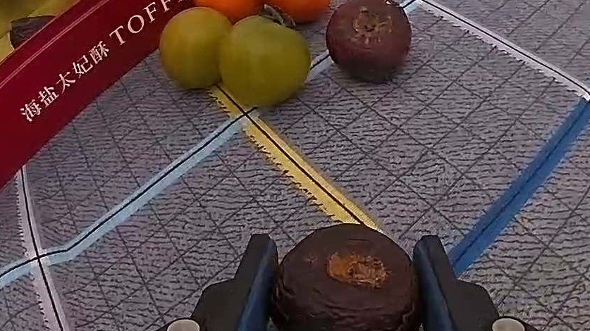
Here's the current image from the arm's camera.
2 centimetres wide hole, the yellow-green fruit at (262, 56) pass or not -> no
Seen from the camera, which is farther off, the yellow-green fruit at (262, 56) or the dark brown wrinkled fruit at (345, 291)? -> the yellow-green fruit
